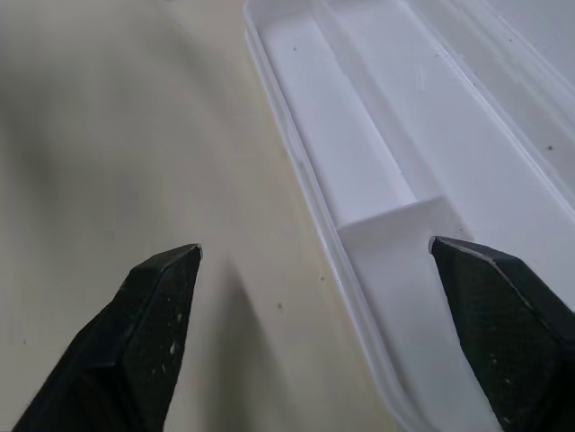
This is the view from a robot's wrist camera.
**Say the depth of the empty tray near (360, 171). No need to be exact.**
The empty tray near (360, 171) sits about 0.14m away.

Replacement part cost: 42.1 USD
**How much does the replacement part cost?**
The replacement part costs 42.1 USD.

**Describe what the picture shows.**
A close view of a white divided tray on a pale beige surface, with two dark gripper fingers reaching in from the bottom corners.

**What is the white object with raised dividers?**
A compartment tray

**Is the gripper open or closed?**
The gripper is open.

